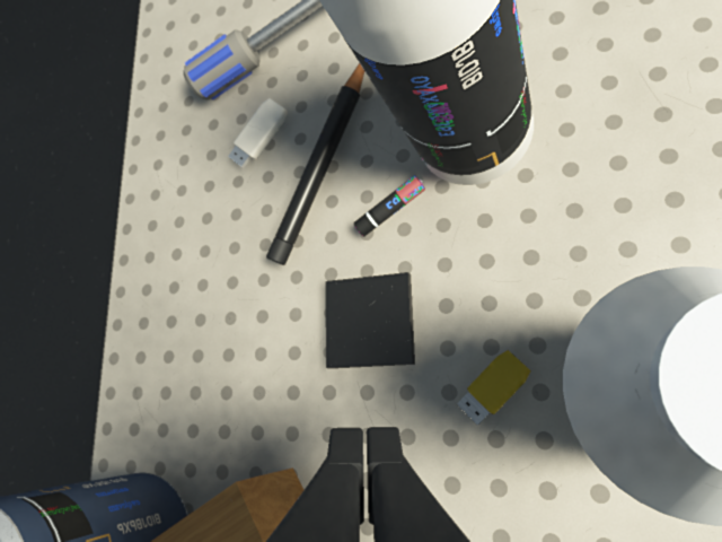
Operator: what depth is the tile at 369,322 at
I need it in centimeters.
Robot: In this image, the depth of the tile at 369,322 is roughly 29.9 centimeters.
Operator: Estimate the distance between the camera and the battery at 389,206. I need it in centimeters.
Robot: The scene depth at the battery at 389,206 is 30.5 centimeters.
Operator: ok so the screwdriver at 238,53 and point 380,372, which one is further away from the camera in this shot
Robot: When the screwdriver at 238,53 and point 380,372 are compared by camera distance, the farther is the screwdriver at 238,53.
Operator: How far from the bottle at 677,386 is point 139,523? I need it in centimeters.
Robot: Going straight from point 139,523 to the bottle at 677,386 covers 27.9 centimeters.
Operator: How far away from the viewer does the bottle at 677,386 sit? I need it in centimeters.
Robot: In camera coordinates, the bottle at 677,386 has a depth of 8.7 centimeters.
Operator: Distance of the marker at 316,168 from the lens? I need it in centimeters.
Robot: The distance from the camera to the marker at 316,168 is 32.5 centimeters.
